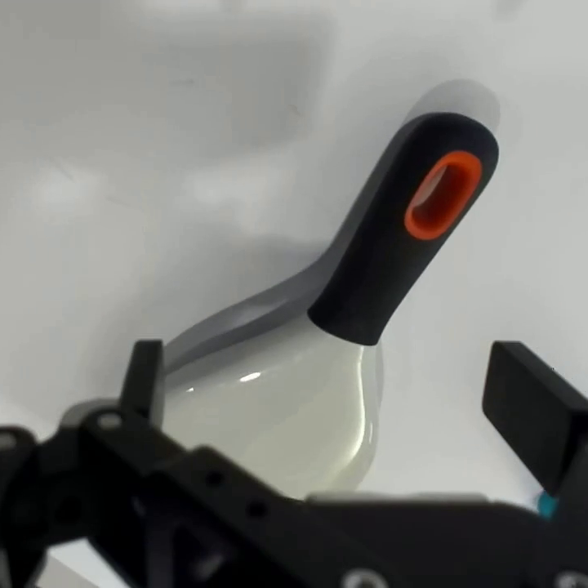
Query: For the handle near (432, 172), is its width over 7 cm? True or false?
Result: False.
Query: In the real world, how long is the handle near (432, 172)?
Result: About 9.9 cm.
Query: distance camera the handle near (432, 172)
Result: About 21.9 cm.
